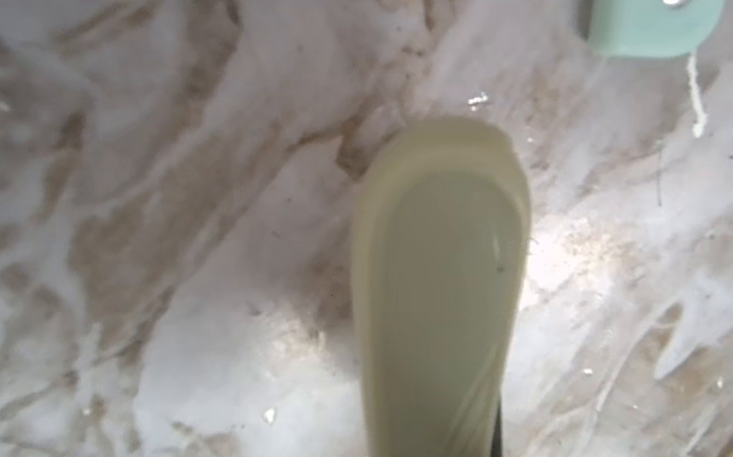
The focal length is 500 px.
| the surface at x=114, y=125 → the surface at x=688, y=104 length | 11 centimetres |
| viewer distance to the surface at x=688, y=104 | 9 centimetres |
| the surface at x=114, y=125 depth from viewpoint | 9 centimetres |
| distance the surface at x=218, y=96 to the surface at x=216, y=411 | 6 centimetres |
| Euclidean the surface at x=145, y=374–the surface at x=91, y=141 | 5 centimetres |
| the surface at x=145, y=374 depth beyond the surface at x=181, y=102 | 2 centimetres |
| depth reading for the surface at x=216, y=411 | 12 centimetres |
